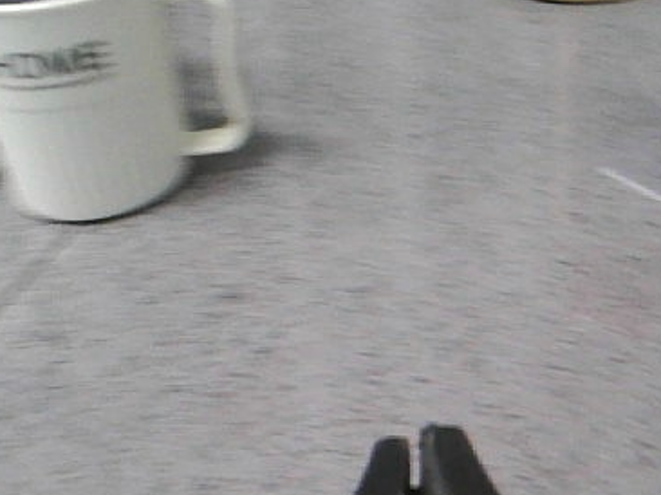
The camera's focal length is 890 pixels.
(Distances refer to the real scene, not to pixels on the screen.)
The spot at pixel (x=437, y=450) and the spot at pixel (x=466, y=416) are 0.177 m apart.
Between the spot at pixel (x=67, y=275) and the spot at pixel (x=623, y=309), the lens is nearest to the spot at pixel (x=623, y=309).
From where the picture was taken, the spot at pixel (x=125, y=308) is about 0.339 m away.
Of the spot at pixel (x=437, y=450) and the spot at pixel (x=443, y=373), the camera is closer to the spot at pixel (x=437, y=450).
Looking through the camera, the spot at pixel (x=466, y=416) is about 0.278 m away.
